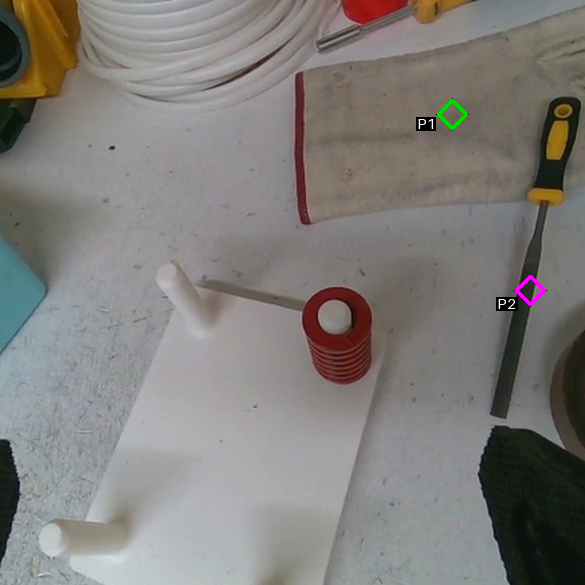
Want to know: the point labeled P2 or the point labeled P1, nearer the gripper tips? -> the point labeled P2
